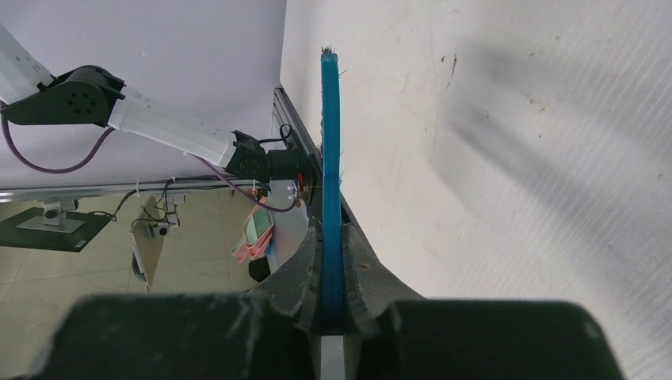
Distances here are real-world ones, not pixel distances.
Between point column 428, row 100 and point column 111, row 281, what's the distance? No need to be exact. Approximately 328cm.
What's the depth of point column 121, row 276 in this frame? No need to be exact. Estimated at 285cm.
Is point column 111, row 281 or is point column 158, row 93 the farther one from the camera? It's point column 111, row 281.
